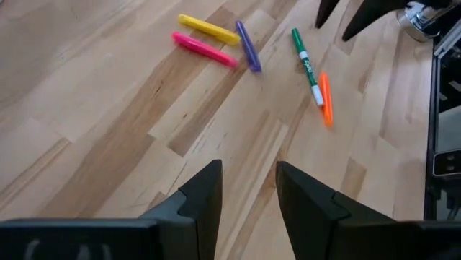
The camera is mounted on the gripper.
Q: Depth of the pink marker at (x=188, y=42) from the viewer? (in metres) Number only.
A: 0.291
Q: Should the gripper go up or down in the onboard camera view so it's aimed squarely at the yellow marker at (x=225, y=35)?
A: up
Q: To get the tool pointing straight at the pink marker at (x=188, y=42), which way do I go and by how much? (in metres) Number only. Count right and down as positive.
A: -0.066, -0.062
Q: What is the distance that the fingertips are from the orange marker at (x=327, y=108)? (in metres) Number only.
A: 0.259
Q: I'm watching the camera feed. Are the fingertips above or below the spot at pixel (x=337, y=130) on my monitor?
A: below
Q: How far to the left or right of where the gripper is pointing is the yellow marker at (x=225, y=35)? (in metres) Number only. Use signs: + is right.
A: -0.021
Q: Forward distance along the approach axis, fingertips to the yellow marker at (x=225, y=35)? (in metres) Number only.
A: 0.245
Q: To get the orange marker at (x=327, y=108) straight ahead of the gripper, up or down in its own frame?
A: down
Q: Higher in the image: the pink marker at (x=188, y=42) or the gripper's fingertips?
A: the pink marker at (x=188, y=42)
